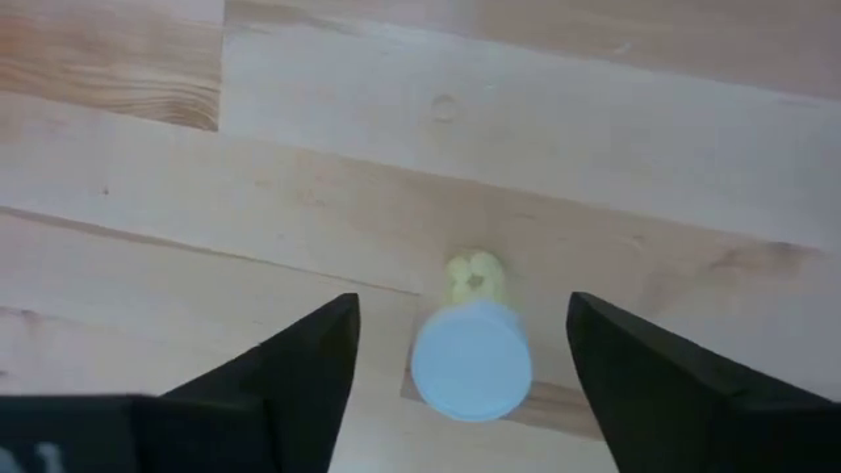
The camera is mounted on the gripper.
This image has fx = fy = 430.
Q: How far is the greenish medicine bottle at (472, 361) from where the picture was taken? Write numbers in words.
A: Ninety-five millimetres
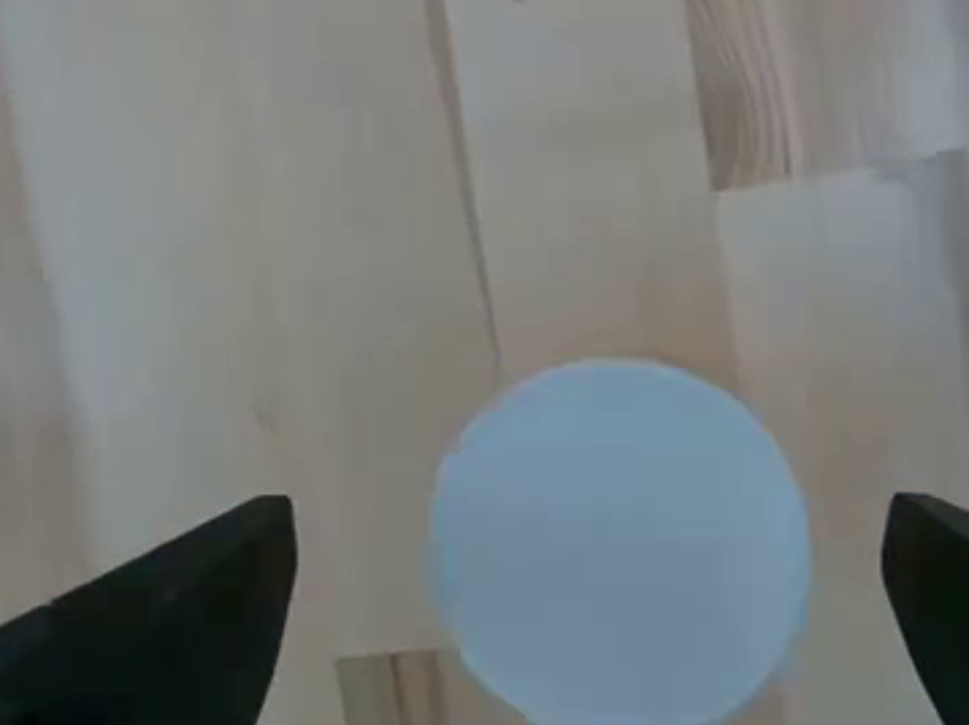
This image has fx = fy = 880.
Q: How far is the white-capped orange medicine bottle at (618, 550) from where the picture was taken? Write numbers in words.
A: One hundred two millimetres
